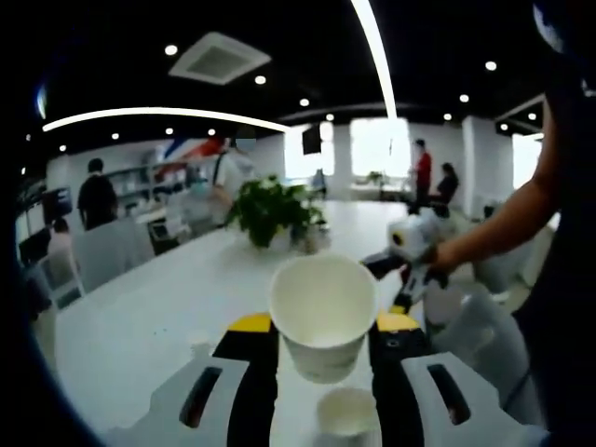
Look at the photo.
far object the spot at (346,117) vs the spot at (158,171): the spot at (346,117)
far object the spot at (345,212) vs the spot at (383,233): the spot at (345,212)
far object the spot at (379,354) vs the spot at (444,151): the spot at (444,151)
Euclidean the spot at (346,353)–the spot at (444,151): 18.1 feet
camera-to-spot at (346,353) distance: 0.3 feet
